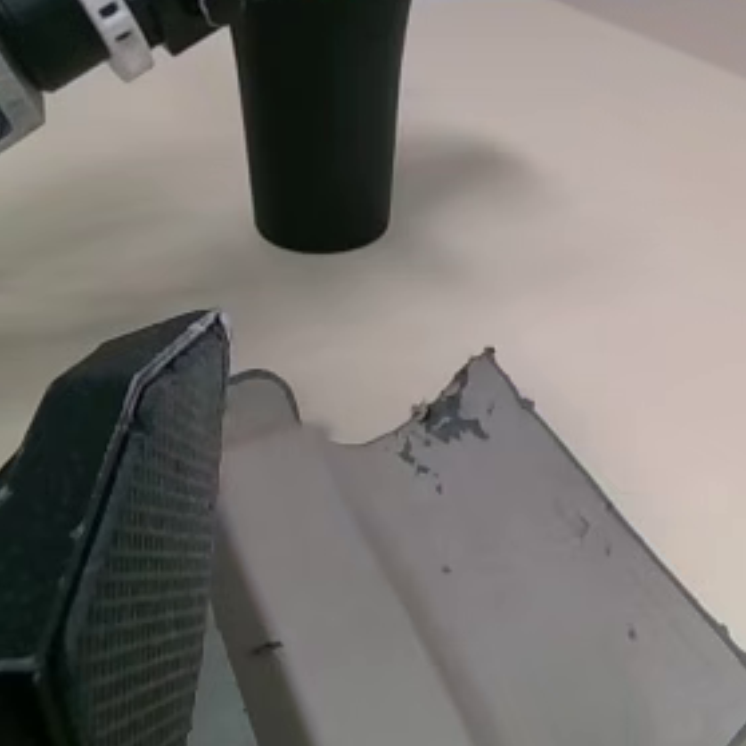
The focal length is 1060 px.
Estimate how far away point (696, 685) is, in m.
0.226
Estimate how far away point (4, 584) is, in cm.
6.1
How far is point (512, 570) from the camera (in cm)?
26.8
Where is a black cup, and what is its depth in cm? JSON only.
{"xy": [322, 113], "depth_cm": 41.0}
